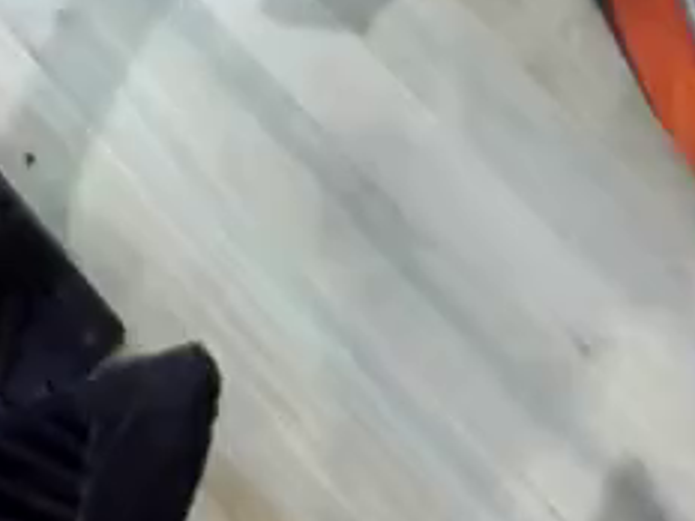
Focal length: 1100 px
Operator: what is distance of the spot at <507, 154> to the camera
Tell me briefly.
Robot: The depth is 52.8 centimeters.
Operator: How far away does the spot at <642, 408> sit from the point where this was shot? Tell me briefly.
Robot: I'd say 48.4 centimeters.
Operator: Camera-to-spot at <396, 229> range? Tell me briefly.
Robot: I'd say 54.5 centimeters.
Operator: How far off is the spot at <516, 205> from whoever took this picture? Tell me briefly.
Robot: About 52.2 centimeters.
